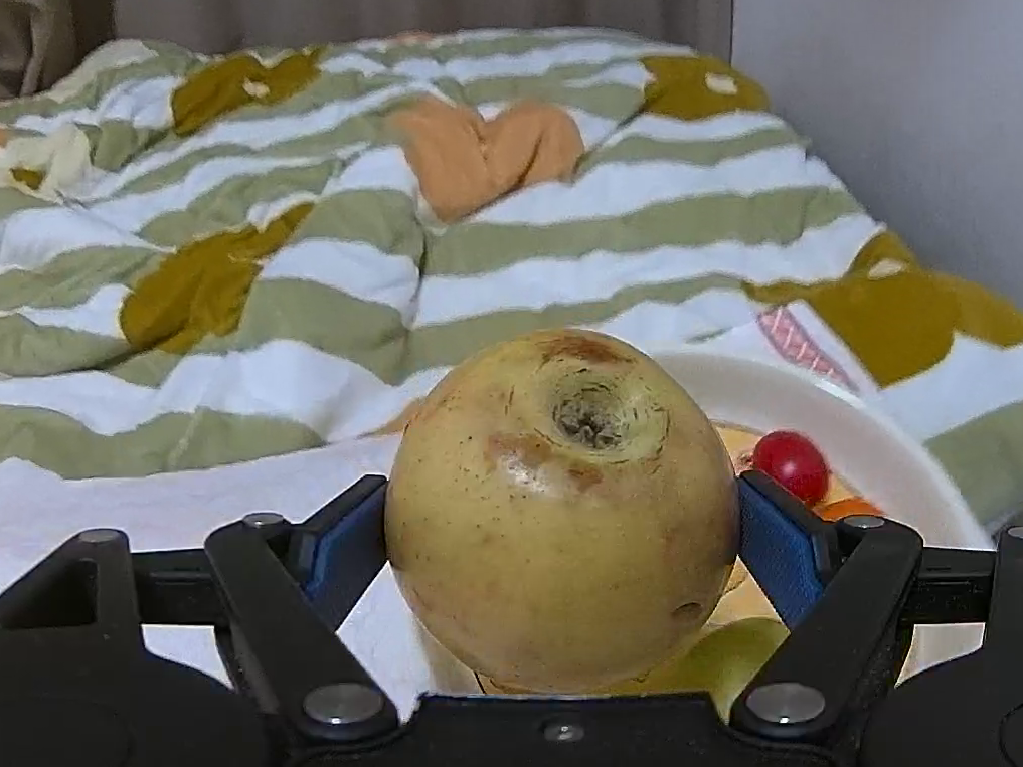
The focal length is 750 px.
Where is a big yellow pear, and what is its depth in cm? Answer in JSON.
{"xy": [561, 498], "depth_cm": 11.4}
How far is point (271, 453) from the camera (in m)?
0.48
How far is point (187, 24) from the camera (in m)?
1.13
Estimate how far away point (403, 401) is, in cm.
56.6
